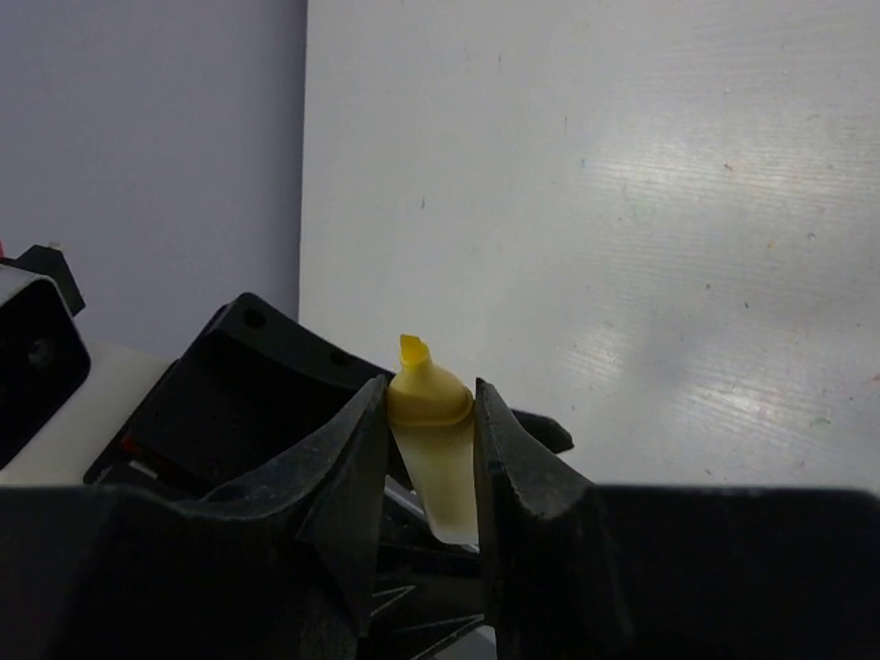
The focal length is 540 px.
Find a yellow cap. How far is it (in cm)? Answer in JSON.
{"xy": [426, 398], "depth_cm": 13.7}
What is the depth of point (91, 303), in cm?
57.6
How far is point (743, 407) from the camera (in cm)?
34.6
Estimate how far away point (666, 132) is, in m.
0.36
